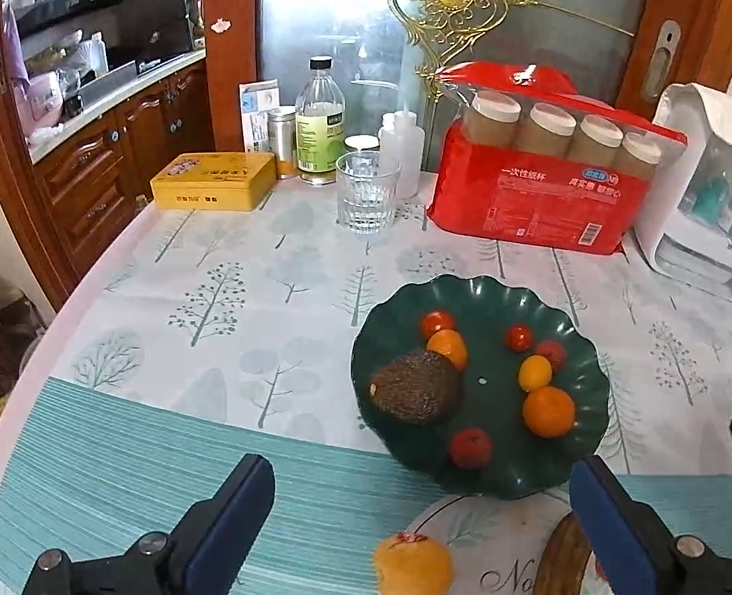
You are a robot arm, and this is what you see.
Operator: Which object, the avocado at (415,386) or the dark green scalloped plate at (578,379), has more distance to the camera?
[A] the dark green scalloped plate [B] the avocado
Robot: A
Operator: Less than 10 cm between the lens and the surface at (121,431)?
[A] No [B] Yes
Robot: A
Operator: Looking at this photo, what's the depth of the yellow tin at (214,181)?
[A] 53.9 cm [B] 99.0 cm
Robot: A
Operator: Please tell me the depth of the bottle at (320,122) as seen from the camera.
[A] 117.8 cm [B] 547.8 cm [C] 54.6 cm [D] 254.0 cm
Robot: C
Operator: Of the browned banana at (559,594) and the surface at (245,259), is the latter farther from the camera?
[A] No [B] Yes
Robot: B
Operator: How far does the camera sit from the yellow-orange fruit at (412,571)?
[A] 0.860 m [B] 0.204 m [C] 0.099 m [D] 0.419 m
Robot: B
